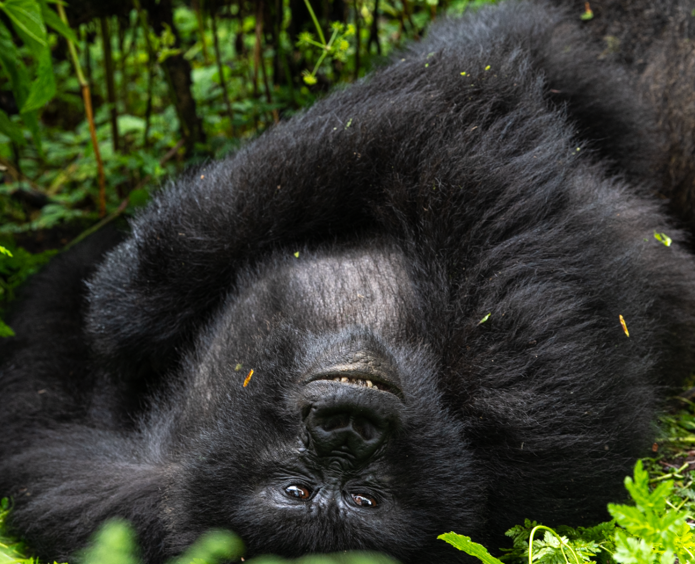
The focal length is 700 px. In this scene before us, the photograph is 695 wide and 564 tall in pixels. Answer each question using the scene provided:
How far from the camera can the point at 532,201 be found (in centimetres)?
222

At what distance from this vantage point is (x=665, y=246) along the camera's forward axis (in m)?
2.56

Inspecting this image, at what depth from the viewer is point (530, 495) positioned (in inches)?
78.8

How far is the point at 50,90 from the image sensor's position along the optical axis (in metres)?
2.63

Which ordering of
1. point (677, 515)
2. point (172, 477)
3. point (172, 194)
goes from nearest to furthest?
point (677, 515), point (172, 477), point (172, 194)

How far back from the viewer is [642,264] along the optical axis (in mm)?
2326

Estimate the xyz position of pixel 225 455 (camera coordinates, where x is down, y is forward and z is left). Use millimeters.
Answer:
(489, 1960, 342)

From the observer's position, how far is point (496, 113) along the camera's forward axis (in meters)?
2.43

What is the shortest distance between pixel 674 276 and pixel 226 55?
11.5ft

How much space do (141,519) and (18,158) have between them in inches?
90.3

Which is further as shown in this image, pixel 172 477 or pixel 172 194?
pixel 172 194

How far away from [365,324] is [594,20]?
208 centimetres

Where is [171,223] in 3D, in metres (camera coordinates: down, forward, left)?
(-0.21, 2.51, 0.63)

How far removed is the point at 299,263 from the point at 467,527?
3.26 ft

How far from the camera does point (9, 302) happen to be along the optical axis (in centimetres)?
309

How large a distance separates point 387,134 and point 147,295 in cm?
102

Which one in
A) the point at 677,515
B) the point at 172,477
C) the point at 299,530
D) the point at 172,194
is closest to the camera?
the point at 677,515

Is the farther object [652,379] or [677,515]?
[652,379]

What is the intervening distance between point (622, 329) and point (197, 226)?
4.75 feet

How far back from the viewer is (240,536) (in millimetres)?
1870

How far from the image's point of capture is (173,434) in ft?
7.73

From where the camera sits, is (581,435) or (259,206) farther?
(259,206)

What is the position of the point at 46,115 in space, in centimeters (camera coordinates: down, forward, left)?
(-127, 535, 229)
